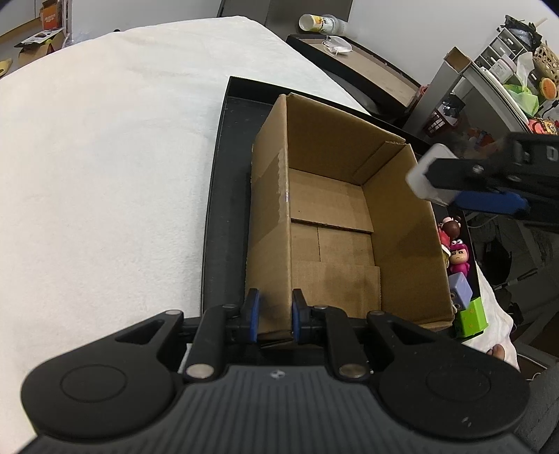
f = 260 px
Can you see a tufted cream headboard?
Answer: No
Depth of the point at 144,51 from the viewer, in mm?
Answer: 344 millimetres
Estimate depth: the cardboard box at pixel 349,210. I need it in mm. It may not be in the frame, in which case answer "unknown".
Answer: 303 millimetres
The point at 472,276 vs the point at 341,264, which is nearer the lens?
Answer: The point at 341,264
